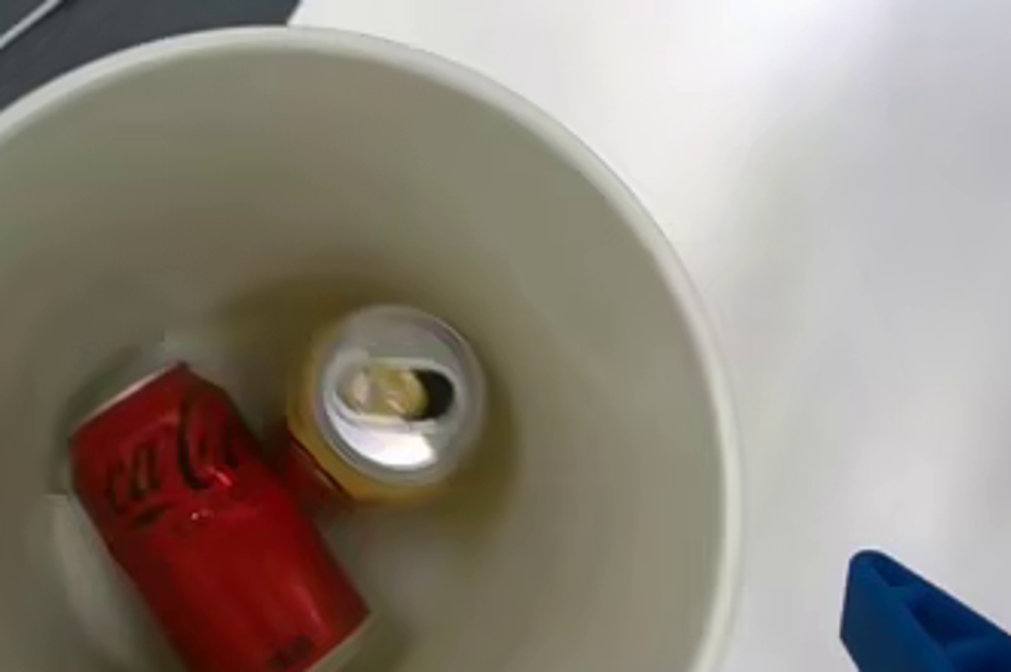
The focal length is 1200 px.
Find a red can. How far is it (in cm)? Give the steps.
Position in the image: (172, 484)
Opposite edges: (138, 589), (288, 490)
Size in pixels = sqrt((288 - 138)^2 + (589 - 490)^2) = 180 px
Actual size ≈ 5.9 cm
Distance from the camera = focal length * actual size / size in pixels = 1200 * 5.9 / 180 = 39.3 cm
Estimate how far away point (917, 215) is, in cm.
57.7
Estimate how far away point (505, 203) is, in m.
0.327
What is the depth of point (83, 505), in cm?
41.2
